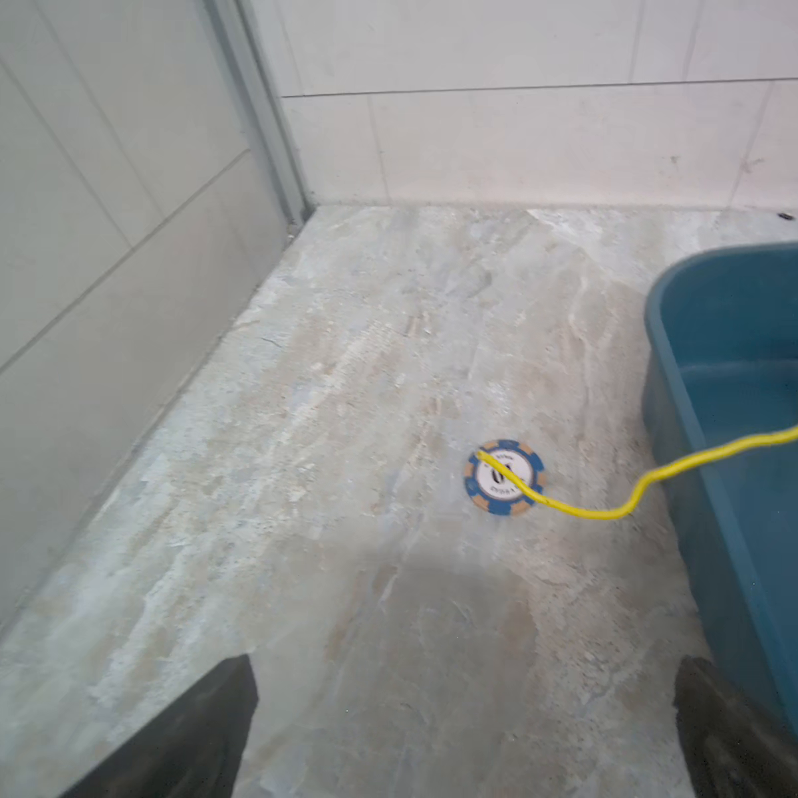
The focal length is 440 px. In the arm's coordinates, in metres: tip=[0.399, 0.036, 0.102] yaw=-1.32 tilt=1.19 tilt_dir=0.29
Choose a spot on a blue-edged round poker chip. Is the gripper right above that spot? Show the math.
Blue-edged round poker chip: at (495, 497)
Spot straight below the gripper: (480, 750)
Gap right in the image ≈ 0.010 m
Gap up in the image ≈ 0.093 m
Image right, in the arm's axes = (cos(yaw), sin(yaw)) = (cos(-1.32), sin(-1.32)) = (0.248, -0.969)
Image up, in the arm's axes = (-sin(yaw), cos(yaw)) = (0.969, 0.248)
Move = gap right * image right + gap up * image up = 0.010 * (0.248, -0.969) + 0.093 * (0.969, 0.248) = (0.093, 0.013) m
New position = tip + move = (0.399, 0.036) + (0.093, 0.013) = (0.492, 0.049) m
Distance to move = sqrt(0.093^2 + 0.013^2) = 0.094 m
Lined up (within 0.02 m)? 0.094 >= 0.02, so no
